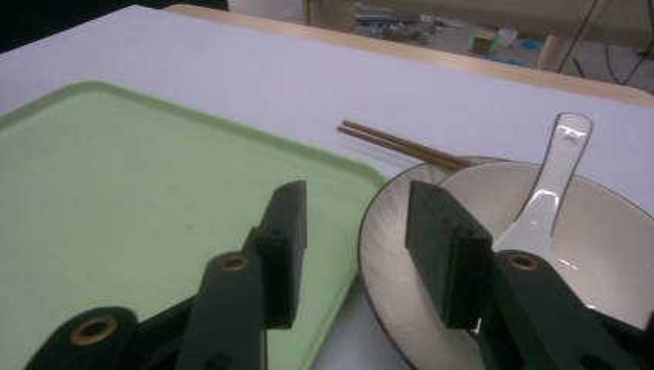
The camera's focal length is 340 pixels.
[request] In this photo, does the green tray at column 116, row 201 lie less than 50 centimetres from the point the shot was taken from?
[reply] yes
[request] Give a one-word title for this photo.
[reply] Tableware
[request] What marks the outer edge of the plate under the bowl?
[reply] A thin brown line runs around its rim.
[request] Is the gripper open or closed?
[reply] The gripper is open, with a gap between its two fingers.
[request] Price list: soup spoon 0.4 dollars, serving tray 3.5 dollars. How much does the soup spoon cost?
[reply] 0.4 dollars
